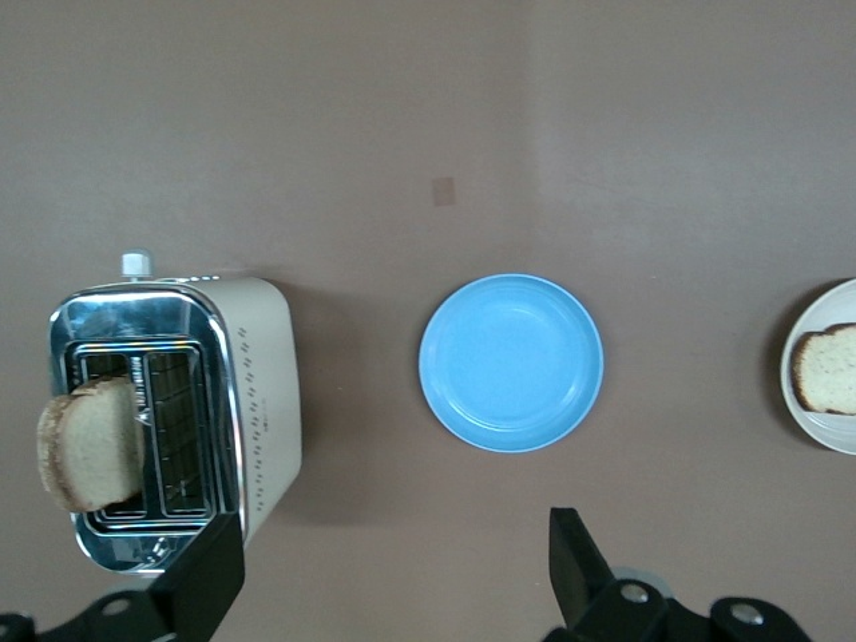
Question: Suppose the lens faces north horizontally: is the toaster more to the west or east of the image centre?
Answer: West.

Question: After a vertical flip (top swapped with bottom), which half of the image would the toaster be in, left or right?
Answer: Left.

